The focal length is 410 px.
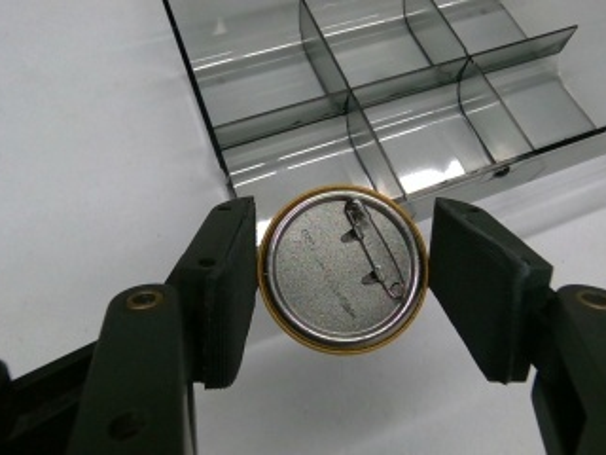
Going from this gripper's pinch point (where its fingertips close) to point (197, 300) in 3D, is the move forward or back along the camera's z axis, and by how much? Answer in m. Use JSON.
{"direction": "back", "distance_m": 0.037}

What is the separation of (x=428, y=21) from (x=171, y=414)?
0.208 meters

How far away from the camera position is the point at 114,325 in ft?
0.210

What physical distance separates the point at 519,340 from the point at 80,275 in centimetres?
16.0

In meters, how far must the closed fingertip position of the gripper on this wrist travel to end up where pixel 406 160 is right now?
0.090

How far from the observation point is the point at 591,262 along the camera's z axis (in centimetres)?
17.2

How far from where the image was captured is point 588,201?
183mm

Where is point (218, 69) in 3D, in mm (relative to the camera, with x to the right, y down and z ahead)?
(-42, -79, 206)

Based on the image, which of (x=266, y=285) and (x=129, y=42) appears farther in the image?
(x=129, y=42)

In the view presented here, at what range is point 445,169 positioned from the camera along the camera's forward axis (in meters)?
0.187

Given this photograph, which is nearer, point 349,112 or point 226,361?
point 226,361

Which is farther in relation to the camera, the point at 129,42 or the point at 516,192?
the point at 129,42

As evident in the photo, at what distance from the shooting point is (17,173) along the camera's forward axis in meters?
0.185

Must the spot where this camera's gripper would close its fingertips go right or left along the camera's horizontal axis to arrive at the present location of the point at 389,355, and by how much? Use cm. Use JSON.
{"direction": "right", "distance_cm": 2.0}

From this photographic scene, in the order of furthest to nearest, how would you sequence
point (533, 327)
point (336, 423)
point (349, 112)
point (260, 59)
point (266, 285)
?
1. point (260, 59)
2. point (349, 112)
3. point (336, 423)
4. point (266, 285)
5. point (533, 327)

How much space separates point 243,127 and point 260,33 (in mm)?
74

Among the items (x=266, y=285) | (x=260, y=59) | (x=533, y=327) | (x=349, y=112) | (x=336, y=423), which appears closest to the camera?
(x=533, y=327)

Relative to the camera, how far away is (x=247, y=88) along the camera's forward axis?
0.665 ft

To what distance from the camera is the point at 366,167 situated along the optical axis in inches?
7.25

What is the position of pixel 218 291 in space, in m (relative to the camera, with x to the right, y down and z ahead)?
(-0.015, 0.011, 0.074)

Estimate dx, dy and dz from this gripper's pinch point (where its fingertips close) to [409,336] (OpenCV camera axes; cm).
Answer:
(2.9, 4.1, 4.9)

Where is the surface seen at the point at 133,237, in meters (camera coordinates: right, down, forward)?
(-0.071, 0.004, 0.175)

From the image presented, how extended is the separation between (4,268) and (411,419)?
0.170 m

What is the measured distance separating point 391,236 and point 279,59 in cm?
14.5

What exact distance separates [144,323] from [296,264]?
0.137ft

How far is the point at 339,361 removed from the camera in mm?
156

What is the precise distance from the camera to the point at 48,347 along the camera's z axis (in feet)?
0.517
